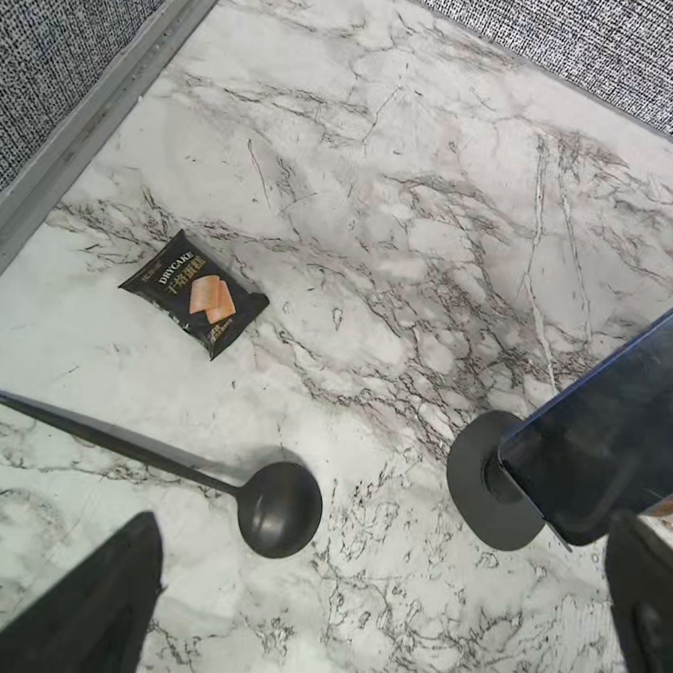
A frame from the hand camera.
After turning this image 90 degrees to the left, is the snack packet at <181, 280> in the top or bottom half?
[1] bottom [2] top
1
Should a person facing the camera turn left to look at the snack packet at <181, 280>?
[1] no [2] yes
1
